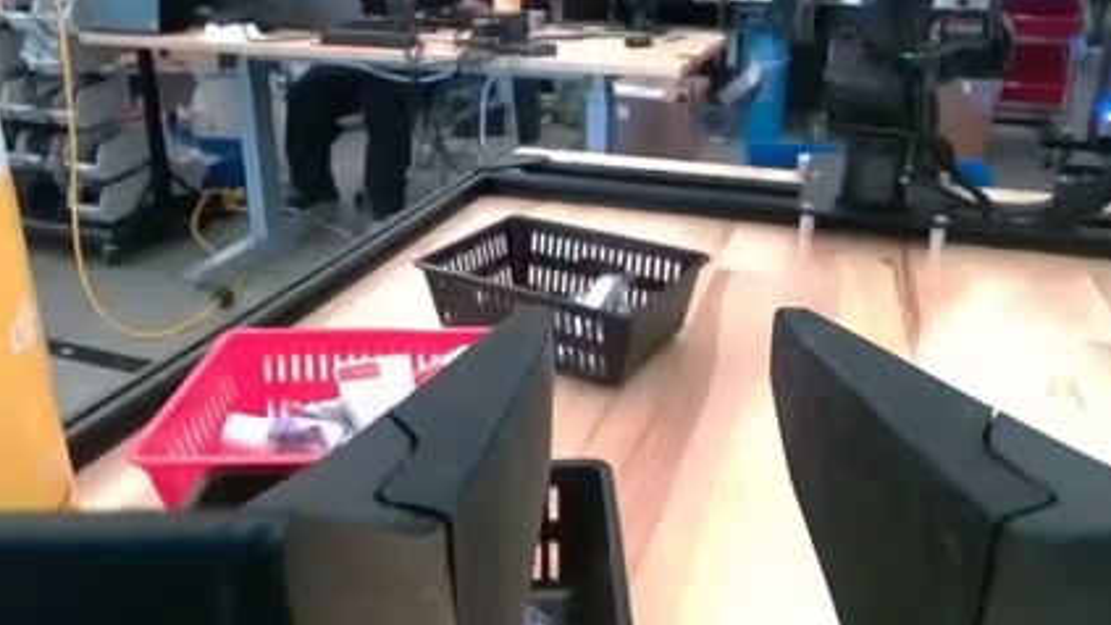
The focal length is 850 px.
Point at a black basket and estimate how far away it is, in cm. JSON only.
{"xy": [526, 261], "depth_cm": 61.4}
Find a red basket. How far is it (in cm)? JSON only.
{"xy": [263, 368], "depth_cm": 42.7}
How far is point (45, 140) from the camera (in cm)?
280.6
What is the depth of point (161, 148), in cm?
299.5
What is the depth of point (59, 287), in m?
2.62
